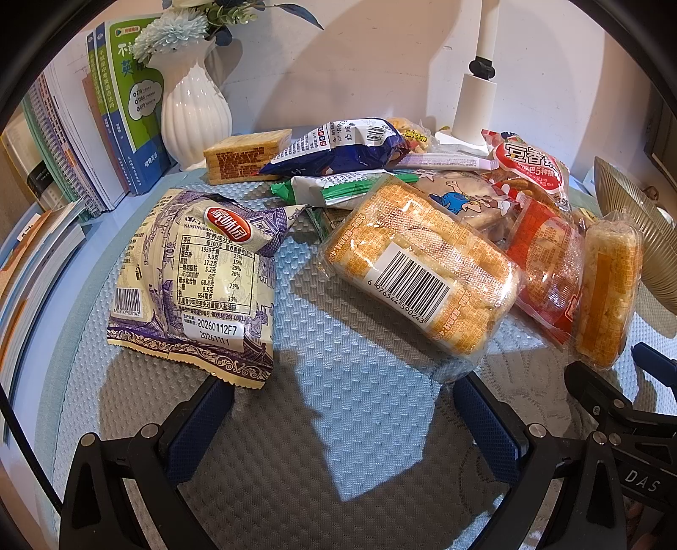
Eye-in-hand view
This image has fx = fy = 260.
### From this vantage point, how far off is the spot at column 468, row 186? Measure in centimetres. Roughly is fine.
about 15 centimetres

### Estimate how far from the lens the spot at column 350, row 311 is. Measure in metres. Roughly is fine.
about 0.13 metres

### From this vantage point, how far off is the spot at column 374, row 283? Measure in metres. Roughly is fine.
about 0.10 metres

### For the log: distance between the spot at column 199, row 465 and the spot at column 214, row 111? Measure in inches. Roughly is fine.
about 13 inches

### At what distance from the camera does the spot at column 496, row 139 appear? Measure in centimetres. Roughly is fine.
about 19 centimetres

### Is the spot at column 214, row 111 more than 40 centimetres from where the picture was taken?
nope

